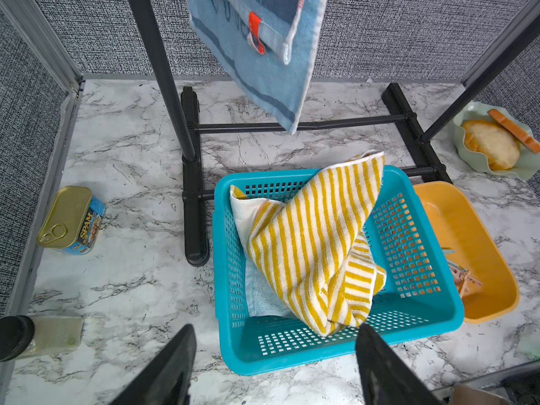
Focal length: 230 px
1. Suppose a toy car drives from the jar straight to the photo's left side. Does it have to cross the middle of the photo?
no
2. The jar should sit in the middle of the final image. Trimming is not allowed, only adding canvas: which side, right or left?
left
